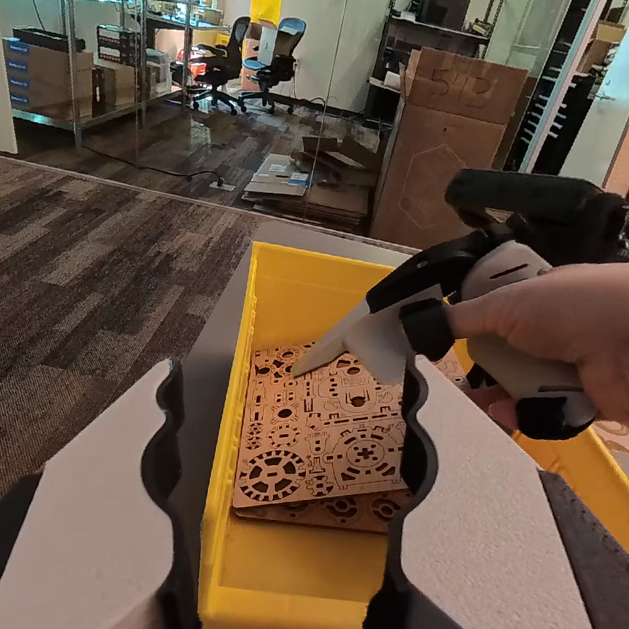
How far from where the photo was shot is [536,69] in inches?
167.45

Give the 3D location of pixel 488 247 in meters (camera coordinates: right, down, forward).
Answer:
(0.094, -0.031, 0.288)

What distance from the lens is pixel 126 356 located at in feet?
5.288

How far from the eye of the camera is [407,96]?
2818 mm

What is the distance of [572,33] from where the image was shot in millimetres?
4007

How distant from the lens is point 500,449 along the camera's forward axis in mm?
94

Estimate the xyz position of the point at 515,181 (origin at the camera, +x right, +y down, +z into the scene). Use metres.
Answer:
(0.115, -0.071, 0.314)

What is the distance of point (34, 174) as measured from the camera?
115.22 inches

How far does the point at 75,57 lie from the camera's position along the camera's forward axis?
3.259 m

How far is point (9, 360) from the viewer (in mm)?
1474

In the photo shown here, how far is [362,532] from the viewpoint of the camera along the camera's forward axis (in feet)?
0.984
